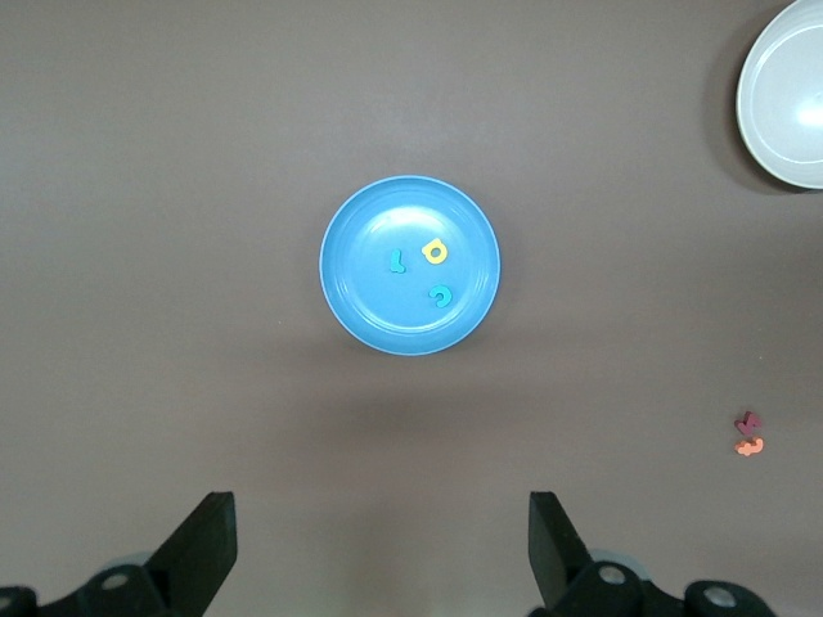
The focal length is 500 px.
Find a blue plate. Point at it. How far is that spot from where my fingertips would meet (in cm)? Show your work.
Where the fingertips would meet: at (384, 502), depth ≈ 16.4 cm
Blue plate: at (409, 256), depth ≈ 56.1 cm
Ahead = object depth - fingertip depth = 56.1 - 16.4 = 39.7 cm
Right of the fingertips ≈ 0.4 cm
Down from the fingertips ≈ -12.7 cm
Straight-line distance = √(ahead² + right² + down²) = √(39.7² + 0.4² + (-12.7)²) = 41.7 cm
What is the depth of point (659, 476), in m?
0.616
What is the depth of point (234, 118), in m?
0.541
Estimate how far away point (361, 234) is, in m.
0.555
